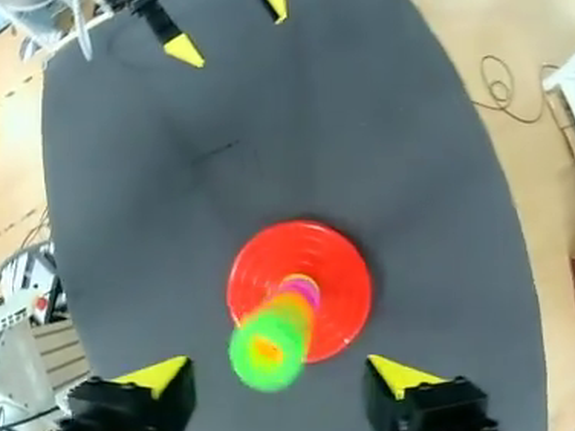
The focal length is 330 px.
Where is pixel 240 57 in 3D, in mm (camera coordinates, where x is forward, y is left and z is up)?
(431, 68, 234)

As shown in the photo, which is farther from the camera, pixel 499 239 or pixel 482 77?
pixel 482 77

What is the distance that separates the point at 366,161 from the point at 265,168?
128mm

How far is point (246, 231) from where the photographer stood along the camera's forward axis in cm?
40.2

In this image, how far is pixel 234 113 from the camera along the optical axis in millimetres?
422

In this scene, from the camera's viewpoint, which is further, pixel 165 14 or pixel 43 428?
pixel 43 428

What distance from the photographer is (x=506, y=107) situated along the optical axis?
1.14 metres

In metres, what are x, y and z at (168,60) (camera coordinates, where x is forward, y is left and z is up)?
(0.442, 0.183, 0.247)

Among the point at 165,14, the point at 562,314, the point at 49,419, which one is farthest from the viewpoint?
the point at 562,314

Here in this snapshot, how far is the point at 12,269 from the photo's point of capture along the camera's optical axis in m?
0.85

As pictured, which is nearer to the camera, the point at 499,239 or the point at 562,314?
the point at 499,239

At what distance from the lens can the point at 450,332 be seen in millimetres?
366

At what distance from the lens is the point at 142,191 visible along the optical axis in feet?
1.38

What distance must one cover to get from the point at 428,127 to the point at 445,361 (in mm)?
315

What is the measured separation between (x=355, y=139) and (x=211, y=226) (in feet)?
0.71

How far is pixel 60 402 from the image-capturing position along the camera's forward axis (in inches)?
17.60

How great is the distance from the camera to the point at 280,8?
0.871 ft

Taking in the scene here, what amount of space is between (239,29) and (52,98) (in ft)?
1.21

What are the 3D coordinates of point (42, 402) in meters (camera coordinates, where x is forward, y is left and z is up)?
(0.407, 0.479, -0.345)

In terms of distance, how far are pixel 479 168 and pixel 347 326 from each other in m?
0.28

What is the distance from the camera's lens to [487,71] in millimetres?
1169

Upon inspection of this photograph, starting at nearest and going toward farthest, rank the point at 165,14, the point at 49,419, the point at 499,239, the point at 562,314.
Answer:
the point at 165,14 < the point at 499,239 < the point at 49,419 < the point at 562,314

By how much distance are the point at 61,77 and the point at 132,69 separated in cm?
17.8
